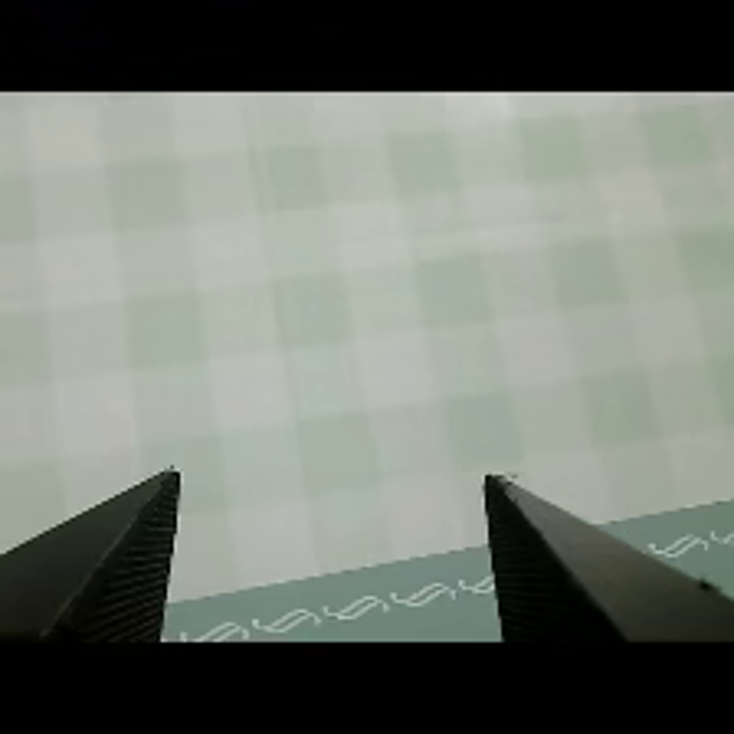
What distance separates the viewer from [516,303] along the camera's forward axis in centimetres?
43.7

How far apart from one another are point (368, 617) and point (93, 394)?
177 mm

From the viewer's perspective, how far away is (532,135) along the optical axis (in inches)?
18.22

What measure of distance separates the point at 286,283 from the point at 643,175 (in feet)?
0.73

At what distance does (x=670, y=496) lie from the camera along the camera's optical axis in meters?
0.42

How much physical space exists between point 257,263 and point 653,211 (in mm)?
233

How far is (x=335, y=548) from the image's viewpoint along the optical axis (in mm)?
394

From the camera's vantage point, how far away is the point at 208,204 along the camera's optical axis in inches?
16.90

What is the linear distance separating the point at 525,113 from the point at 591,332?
5.44 inches

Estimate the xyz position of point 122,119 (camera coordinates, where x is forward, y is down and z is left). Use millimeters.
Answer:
(435, -144, 121)

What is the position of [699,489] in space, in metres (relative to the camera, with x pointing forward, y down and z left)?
(0.422, 0.059, -0.192)

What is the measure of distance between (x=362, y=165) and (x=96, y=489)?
0.23 meters

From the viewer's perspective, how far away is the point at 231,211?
430 mm

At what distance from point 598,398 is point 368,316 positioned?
13.3cm

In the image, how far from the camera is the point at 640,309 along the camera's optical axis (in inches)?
17.49

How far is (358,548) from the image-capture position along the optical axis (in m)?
0.40

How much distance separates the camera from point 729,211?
18.34 inches

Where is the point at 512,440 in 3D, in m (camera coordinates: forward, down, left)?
(0.418, 0.032, -0.091)
